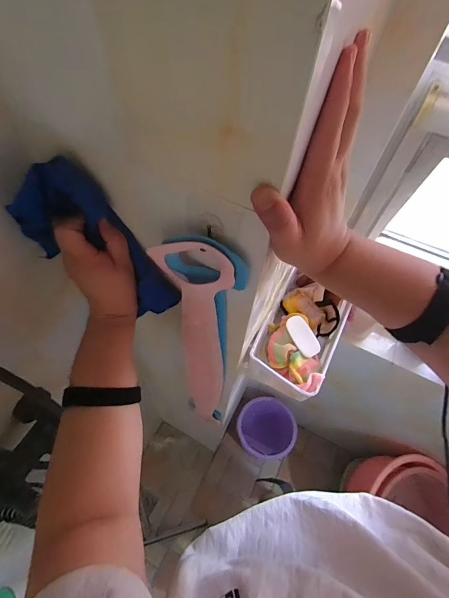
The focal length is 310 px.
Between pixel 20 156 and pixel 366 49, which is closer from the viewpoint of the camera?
pixel 366 49

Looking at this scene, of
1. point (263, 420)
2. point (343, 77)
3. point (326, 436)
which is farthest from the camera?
point (326, 436)

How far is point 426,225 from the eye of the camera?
1309 millimetres

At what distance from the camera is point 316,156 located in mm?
239

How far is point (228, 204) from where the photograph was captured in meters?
0.27

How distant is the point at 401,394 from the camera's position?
971 millimetres

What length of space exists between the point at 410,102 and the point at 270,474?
5.049 ft

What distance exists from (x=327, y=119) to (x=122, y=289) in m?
0.28

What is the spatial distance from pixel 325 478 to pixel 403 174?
1523mm

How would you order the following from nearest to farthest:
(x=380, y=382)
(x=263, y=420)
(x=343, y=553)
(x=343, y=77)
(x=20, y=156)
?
(x=343, y=77), (x=343, y=553), (x=20, y=156), (x=380, y=382), (x=263, y=420)

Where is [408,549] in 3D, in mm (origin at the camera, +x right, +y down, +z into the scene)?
(179, 243, 305)

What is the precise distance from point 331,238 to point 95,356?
311mm

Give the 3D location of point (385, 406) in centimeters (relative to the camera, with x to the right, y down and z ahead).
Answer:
(54.8, 36.4, 106.5)

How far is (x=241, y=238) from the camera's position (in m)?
0.29

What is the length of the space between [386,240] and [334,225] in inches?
33.05

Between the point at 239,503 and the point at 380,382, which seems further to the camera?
the point at 239,503

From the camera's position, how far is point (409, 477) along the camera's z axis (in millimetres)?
1243

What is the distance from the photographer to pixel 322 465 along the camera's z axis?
1621mm

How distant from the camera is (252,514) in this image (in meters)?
0.46

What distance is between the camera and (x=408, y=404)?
97.3 cm

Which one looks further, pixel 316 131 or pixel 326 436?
pixel 326 436

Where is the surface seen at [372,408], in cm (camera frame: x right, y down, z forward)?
(53.0, 39.4, 112.5)

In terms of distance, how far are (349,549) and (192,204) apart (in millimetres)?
385
